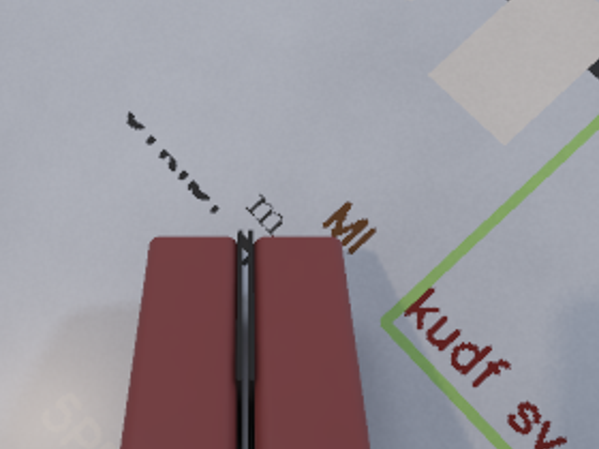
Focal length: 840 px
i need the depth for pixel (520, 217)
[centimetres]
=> 14.0 cm
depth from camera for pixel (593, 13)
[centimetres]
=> 14.7 cm
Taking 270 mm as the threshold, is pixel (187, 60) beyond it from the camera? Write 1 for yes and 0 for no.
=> 0
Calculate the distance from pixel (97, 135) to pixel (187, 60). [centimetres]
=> 2.1 cm
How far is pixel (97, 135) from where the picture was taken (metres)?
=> 0.149 m
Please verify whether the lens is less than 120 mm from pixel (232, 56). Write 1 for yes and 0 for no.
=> 0
